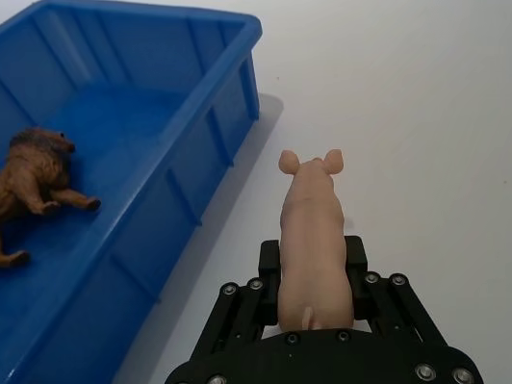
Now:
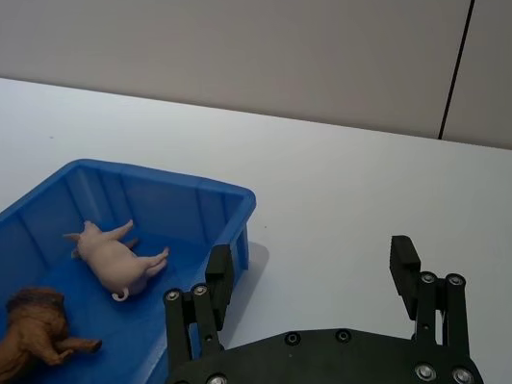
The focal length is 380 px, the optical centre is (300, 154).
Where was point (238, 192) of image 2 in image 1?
[238, 19]
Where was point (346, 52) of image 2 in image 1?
out of view
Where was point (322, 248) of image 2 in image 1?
[345, 97]
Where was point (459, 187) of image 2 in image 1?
[511, 29]
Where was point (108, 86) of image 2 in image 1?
out of view
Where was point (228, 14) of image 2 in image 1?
out of view
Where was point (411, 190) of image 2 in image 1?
[451, 34]
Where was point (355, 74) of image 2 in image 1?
out of view
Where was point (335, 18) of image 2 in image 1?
out of view
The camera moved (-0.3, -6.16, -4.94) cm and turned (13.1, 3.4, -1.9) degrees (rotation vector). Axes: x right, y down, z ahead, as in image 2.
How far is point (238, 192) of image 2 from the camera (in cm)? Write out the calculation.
Same point in image 1: (238, 19)
Lens distortion: small
With the camera's turn undone = (238, 19) rotated by (-13.1, -3.4, 1.9) degrees = (221, 108)
Shift in y = 108 - 192 = -84 px
Pixels from centre = 108 - 154 = -46 px
Depth = (focal length · move down - pixels from centre · move ahead) / shift = (380 · (-6.16) - (-46) · (-4.94)) / (-84) = (-2340.8 - 227.24) / (-84) = -2568.04 / (-84) = 30.6 cm
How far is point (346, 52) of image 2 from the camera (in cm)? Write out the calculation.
Same point in image 1: out of view, so can't triangulate
Estimated depth ≈ 46.8 cm
